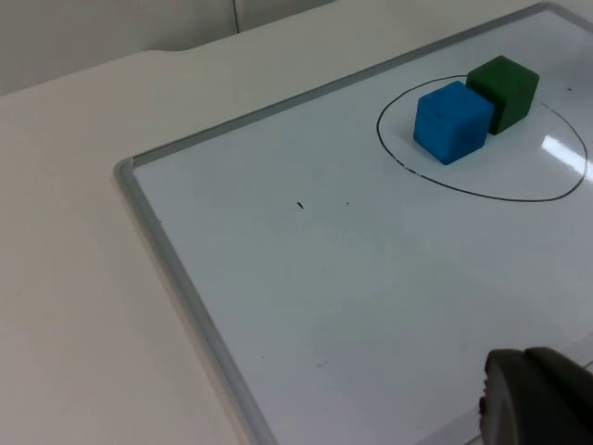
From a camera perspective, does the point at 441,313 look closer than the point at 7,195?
Yes

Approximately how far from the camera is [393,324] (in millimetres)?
439

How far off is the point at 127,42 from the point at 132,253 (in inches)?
13.42

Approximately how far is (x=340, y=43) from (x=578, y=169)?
32.3 centimetres

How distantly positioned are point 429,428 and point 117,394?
0.728ft

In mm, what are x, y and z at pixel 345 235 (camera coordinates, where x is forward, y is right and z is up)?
(500, 40, -3)

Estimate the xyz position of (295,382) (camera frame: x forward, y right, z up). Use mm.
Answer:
(412, -4, -109)

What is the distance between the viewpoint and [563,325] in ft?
1.42

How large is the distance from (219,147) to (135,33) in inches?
9.39

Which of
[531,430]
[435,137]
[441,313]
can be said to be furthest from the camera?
[435,137]

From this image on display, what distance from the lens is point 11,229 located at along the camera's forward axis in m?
0.53

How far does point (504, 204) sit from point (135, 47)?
0.49 meters

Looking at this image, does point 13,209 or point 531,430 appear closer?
point 531,430

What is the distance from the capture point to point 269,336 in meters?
0.44

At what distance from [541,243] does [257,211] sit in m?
0.25

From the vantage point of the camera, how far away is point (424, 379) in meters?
0.41

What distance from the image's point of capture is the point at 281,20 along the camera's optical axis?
75.5 centimetres

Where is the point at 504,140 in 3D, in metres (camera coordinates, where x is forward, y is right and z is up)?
(0.572, 0.204, 0.092)

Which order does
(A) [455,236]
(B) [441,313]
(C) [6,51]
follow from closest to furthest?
1. (B) [441,313]
2. (A) [455,236]
3. (C) [6,51]

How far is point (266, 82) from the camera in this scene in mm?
663

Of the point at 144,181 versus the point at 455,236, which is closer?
the point at 455,236

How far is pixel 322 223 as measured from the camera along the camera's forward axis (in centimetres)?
51.1

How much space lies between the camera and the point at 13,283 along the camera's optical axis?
1.593 ft
